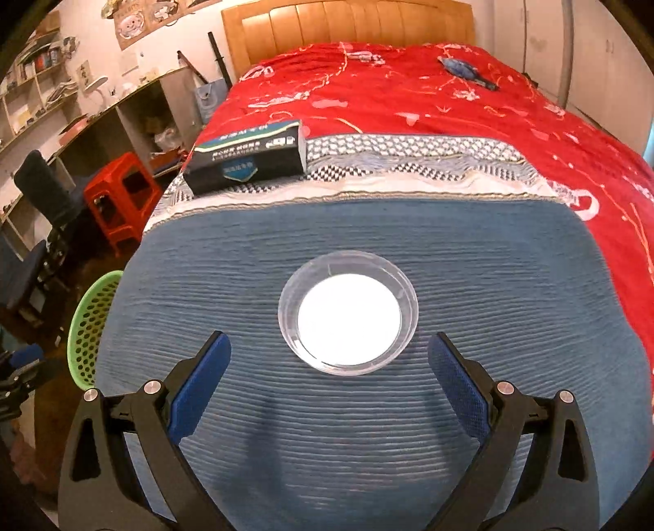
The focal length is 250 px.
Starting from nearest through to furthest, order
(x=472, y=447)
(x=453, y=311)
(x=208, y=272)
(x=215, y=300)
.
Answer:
1. (x=472, y=447)
2. (x=453, y=311)
3. (x=215, y=300)
4. (x=208, y=272)

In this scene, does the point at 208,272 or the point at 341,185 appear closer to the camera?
the point at 208,272

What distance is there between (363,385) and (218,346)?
0.309 feet

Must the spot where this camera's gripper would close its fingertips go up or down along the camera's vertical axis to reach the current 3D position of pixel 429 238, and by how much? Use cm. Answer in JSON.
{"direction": "up", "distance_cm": 6.0}

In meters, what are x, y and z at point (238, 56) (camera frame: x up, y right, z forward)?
(1.337, -0.585, 1.129)

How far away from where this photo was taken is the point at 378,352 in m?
0.159

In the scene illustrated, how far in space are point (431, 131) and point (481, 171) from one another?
0.461 ft

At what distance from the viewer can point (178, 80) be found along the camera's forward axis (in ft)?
3.456

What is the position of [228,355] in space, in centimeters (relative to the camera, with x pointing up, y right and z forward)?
(-4.4, -4.8, 10.9)

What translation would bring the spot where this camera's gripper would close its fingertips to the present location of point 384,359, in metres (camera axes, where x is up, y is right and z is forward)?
(-0.025, 0.035, 0.023)

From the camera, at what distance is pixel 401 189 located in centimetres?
27.1

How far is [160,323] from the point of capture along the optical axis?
18.7cm

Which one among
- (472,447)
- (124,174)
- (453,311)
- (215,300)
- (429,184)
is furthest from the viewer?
(124,174)

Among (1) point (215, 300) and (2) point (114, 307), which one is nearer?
(1) point (215, 300)

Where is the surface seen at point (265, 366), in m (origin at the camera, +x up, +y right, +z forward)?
(-0.071, -0.043, 0.159)

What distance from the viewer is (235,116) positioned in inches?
22.19

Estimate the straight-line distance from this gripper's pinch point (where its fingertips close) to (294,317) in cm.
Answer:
5.9

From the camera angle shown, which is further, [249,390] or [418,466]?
[249,390]

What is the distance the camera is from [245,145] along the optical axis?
11.88 inches

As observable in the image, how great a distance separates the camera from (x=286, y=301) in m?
0.186

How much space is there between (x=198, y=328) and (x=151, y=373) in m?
0.060

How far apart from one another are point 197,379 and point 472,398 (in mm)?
96

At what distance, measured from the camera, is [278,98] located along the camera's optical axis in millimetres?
647

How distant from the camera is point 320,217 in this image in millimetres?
251

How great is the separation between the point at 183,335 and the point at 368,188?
242mm

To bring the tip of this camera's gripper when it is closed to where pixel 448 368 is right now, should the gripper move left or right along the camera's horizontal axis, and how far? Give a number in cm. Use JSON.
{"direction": "right", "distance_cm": 4.7}

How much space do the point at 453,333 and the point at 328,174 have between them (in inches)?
9.56
